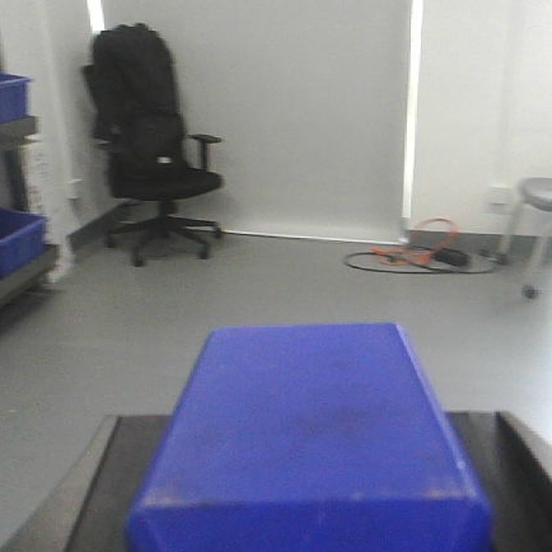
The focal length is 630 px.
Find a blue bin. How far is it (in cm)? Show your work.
Position in the image: (312, 482)
Opposite edges: (150, 467), (471, 467)
Apparent size = 471 - 150 = 321 px
True size ≈ 4.0 cm
Depth = focal length × true size / apparent size = 630 × 4.0 / 321 = 7.9 cm
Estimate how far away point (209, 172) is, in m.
3.093
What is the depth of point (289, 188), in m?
3.279
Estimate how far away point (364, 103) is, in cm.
305.2
